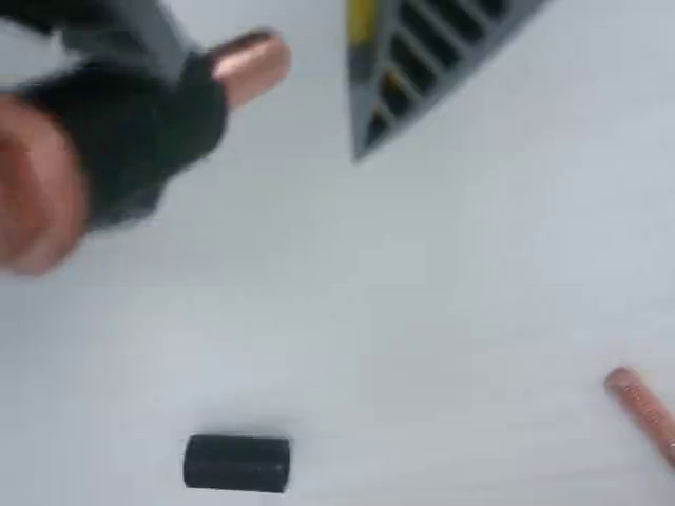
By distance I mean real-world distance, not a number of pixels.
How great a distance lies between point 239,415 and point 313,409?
0.126 ft

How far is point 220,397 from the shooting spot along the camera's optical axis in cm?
25.6

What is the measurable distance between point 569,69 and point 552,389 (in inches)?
10.34

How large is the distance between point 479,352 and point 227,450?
0.145 metres

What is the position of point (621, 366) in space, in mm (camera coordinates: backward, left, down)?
(-262, -161, 65)

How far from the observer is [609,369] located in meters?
0.261

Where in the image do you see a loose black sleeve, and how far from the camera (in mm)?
(235, 463), 233 mm

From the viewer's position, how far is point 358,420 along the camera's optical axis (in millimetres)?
249

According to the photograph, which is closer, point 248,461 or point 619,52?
point 248,461

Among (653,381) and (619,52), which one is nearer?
(653,381)

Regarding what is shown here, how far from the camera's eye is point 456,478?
0.233m

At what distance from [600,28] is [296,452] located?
0.391 meters

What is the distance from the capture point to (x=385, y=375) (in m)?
0.264

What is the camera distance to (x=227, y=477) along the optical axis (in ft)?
0.759

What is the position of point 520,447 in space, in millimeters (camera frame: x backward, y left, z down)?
(-240, -97, 100)

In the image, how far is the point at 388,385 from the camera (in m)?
0.260

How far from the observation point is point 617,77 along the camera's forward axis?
38.3cm
